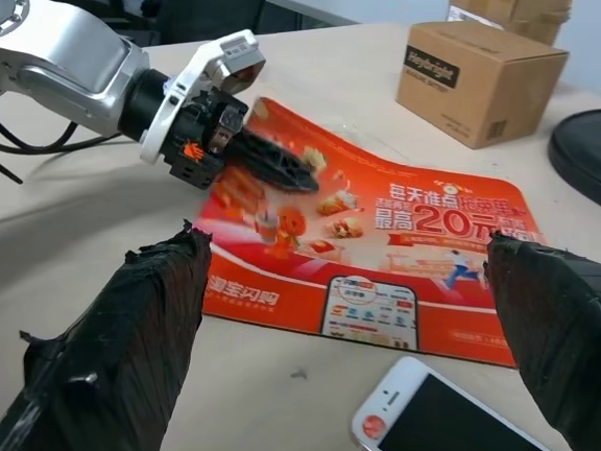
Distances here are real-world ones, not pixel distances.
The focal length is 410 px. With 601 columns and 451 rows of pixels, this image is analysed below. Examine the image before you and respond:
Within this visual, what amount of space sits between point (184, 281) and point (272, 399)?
0.429ft

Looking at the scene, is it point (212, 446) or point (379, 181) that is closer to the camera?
point (212, 446)

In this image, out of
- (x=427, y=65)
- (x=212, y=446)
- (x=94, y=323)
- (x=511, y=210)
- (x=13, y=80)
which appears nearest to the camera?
(x=94, y=323)

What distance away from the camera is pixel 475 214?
11.73 inches

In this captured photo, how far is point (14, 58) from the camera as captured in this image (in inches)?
8.27

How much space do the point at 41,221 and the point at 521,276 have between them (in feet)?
0.964

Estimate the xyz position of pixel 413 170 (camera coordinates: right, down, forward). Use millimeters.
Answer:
(94, -46, 340)

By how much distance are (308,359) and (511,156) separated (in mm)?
288

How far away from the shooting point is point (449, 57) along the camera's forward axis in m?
0.381

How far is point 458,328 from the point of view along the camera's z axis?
22.4cm

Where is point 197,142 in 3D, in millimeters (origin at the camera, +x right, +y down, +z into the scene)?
(-61, -49, 243)

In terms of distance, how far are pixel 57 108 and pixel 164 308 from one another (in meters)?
0.216

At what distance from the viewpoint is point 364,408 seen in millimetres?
187

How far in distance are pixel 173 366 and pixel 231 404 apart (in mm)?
126

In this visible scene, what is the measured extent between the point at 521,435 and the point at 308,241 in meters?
0.152

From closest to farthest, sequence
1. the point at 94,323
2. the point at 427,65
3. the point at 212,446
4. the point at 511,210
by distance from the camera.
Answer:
the point at 94,323 < the point at 212,446 < the point at 511,210 < the point at 427,65

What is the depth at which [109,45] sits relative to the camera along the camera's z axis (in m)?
0.233

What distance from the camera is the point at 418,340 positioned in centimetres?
21.7

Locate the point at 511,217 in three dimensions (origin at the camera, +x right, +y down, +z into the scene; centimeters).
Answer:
(15.4, -0.6, 29.7)

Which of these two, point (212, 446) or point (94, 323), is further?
point (212, 446)

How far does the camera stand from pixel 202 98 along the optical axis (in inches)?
9.68

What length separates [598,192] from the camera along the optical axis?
31.7cm

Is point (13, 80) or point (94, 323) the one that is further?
point (13, 80)
